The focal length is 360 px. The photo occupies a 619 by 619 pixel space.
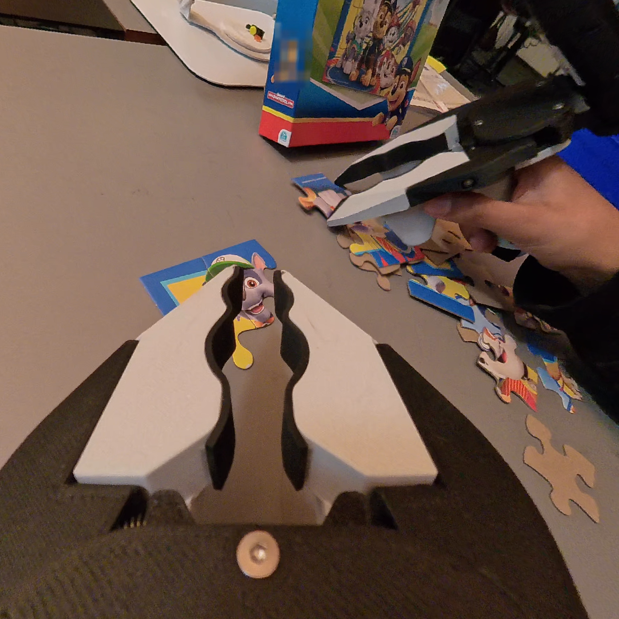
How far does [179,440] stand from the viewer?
6.7 centimetres

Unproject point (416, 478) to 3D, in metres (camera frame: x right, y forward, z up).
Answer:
(0.019, 0.067, -0.030)

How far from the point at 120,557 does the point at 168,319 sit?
6.4cm

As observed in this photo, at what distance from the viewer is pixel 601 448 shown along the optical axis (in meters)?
0.308

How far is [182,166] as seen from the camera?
25.5cm

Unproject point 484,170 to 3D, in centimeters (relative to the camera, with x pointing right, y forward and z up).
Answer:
(10.3, 23.2, 8.4)

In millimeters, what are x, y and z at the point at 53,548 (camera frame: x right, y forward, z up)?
(-39, 49, -36)

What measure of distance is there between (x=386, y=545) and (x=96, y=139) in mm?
280

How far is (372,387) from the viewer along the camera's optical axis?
0.085 meters

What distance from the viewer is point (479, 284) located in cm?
35.2

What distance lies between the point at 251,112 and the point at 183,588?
0.375m

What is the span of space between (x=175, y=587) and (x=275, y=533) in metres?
0.015

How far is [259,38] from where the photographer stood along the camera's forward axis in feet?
1.347

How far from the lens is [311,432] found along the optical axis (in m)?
0.072

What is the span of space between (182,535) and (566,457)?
0.313m

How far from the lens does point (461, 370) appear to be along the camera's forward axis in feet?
0.918

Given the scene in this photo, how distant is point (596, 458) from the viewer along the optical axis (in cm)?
29.8
